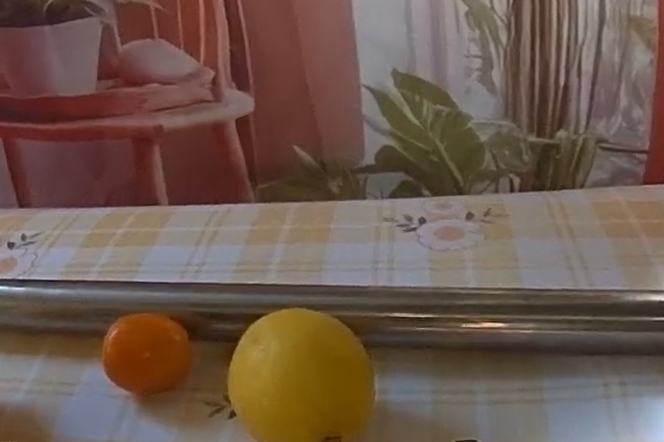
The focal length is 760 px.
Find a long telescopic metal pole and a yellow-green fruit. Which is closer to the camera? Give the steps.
Long telescopic metal pole: at (392, 318), depth ≈ 32.3 cm
Yellow-green fruit: at (297, 377), depth ≈ 26.4 cm
Comparison: 26.4 < 32.3
Closer to the camera: yellow-green fruit
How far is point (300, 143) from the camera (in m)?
0.761
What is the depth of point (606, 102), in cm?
61.9
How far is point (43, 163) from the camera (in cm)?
85.3
